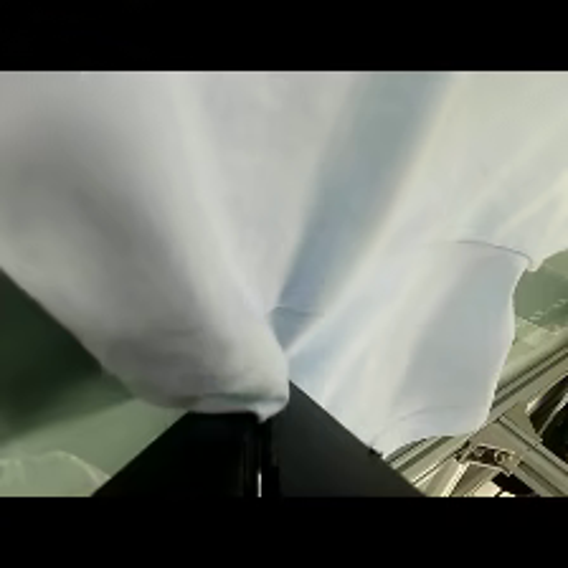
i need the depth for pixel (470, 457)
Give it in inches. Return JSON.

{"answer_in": 14.4}

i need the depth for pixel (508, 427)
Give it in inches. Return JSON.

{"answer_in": 14.8}

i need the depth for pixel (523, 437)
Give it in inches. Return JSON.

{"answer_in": 14.7}

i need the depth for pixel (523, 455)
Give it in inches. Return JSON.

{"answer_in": 14.4}

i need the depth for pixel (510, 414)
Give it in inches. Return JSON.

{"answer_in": 15.1}

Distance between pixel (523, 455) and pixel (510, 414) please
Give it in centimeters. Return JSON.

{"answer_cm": 2.7}

